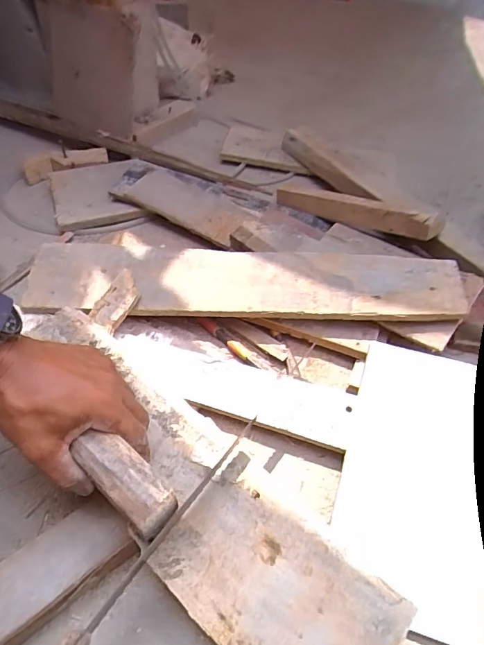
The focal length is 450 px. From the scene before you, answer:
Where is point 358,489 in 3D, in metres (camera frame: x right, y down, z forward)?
(0.126, 0.180, 0.481)

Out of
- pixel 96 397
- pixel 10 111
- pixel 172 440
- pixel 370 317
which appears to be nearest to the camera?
pixel 96 397

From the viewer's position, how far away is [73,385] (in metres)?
0.347

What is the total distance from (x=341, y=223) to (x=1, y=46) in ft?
3.077

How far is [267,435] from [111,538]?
197 millimetres

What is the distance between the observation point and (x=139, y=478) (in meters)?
0.338

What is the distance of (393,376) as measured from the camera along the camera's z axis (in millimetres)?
524

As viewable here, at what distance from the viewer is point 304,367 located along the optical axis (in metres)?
0.588

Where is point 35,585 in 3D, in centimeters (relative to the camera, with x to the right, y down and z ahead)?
(-17.1, 21.8, 37.0)

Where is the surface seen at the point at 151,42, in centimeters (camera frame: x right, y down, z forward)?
(-19.6, -60.5, 96.7)

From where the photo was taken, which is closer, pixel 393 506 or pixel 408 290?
pixel 393 506

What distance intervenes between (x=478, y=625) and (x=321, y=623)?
6.60 inches

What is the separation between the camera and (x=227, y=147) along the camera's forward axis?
2.957 ft

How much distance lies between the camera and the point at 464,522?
0.458 meters

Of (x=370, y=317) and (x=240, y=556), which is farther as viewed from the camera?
(x=370, y=317)

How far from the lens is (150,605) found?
0.397 metres

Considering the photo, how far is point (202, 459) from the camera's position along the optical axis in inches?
16.89

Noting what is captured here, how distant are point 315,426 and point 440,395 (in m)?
0.148

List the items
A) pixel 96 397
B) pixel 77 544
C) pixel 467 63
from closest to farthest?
pixel 96 397
pixel 77 544
pixel 467 63

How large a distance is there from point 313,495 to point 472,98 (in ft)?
3.669

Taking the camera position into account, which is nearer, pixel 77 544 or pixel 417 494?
pixel 77 544

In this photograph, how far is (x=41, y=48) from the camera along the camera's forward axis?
3.228ft

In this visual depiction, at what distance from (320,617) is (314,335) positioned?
321mm
